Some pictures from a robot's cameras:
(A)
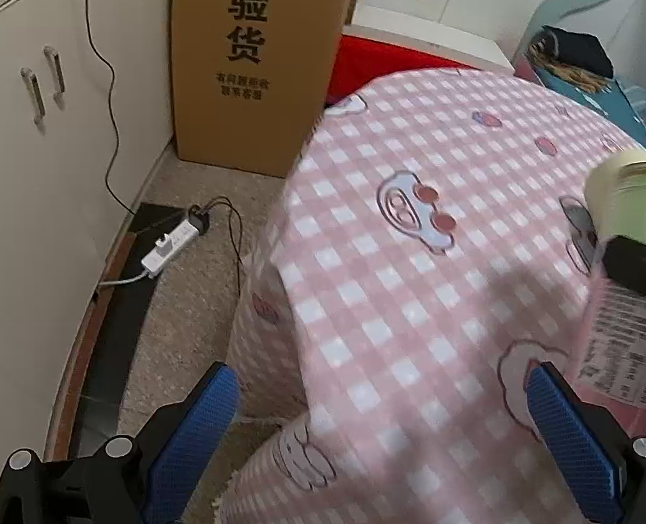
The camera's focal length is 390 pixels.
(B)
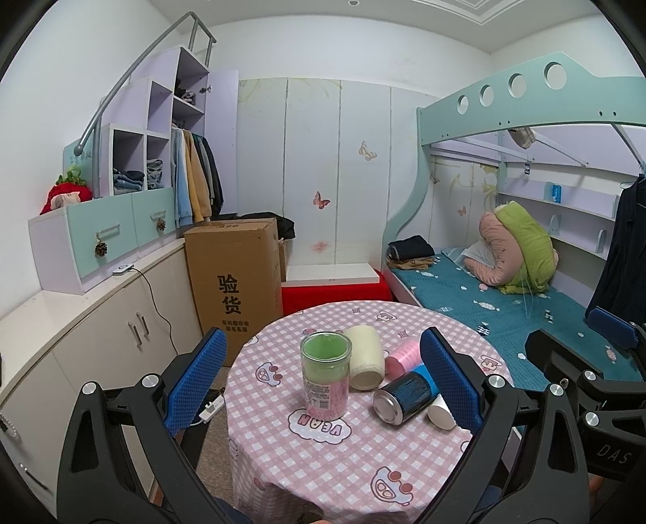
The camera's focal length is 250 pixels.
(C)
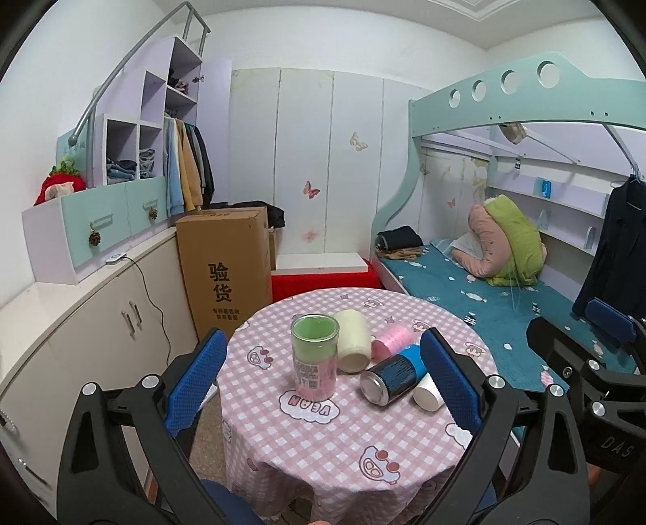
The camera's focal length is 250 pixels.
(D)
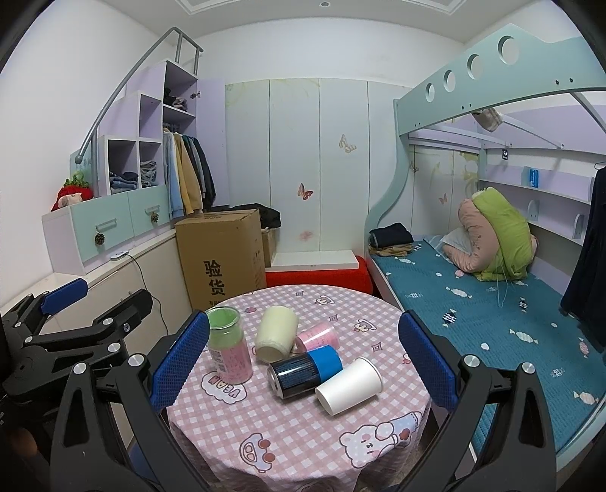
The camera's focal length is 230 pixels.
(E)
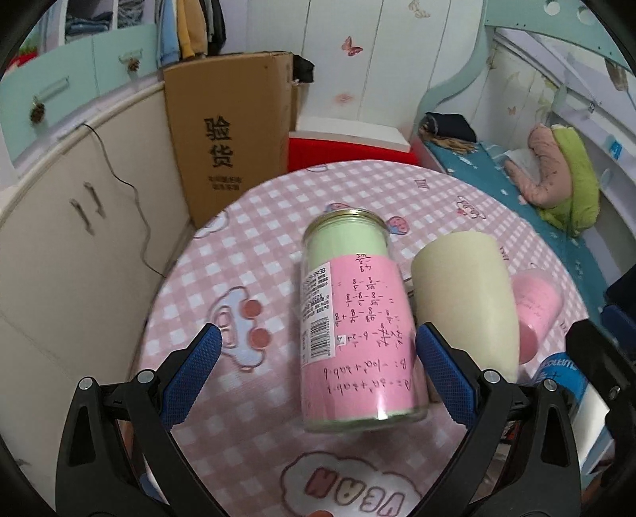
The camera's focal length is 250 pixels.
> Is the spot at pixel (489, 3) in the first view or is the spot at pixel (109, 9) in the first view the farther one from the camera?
The spot at pixel (489, 3) in the first view
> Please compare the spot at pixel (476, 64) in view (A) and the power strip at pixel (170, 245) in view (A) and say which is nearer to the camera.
The power strip at pixel (170, 245) in view (A)
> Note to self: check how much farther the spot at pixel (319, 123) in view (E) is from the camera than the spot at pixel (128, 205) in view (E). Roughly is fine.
64 centimeters
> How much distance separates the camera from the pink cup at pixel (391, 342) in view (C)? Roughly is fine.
42 centimeters
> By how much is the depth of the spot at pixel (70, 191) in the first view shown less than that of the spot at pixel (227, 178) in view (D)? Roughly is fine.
108 centimeters
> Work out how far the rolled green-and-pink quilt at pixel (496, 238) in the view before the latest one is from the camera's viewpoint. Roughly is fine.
109 centimeters
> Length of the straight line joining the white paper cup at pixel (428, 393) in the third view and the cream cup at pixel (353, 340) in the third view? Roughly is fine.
15 centimeters
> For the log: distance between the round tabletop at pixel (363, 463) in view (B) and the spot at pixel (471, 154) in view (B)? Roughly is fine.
224 centimeters
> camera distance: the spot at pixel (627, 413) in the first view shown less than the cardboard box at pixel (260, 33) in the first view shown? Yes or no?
Yes
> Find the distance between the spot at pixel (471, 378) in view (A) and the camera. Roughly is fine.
18 centimeters
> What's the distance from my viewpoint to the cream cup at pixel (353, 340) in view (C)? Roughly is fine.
40 centimeters
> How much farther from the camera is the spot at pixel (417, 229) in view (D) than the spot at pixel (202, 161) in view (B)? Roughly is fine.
54 centimeters
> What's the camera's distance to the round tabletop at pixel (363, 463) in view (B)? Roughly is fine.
24 centimeters
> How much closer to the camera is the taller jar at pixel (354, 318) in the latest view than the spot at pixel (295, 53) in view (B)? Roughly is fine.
129 centimeters
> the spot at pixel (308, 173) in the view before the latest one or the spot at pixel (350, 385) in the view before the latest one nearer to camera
The spot at pixel (350, 385) in the view before the latest one
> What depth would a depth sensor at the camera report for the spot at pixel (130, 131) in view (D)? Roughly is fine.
89 centimeters
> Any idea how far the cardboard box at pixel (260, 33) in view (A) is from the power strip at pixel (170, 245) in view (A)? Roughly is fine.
59 centimeters
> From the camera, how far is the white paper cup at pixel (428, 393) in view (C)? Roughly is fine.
31 centimeters
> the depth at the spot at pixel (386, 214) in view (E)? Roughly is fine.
27 centimeters
